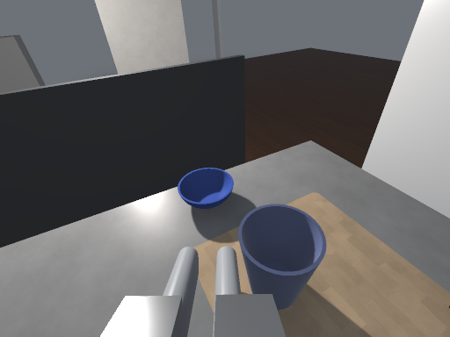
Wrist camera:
For the cup at x=280, y=250, what's the left/right correction for the gripper, in inches? Number only. Count right as positive.
2.9
Could you tell me the side and height adjustment to line the gripper up with the point at x=257, y=289, in inches? Number only. Positive means right and up.
[1.6, -2.5]
Is the bowl at x=206, y=188 positioned to the left or right of the gripper in this frame?
left
How far does the hand have to reach forward to get level with the bowl at x=206, y=188, in inches? Number only.
9.3
Please say distance from gripper finger tip until the point at x=148, y=234. Give it in inches. Number only.
7.8
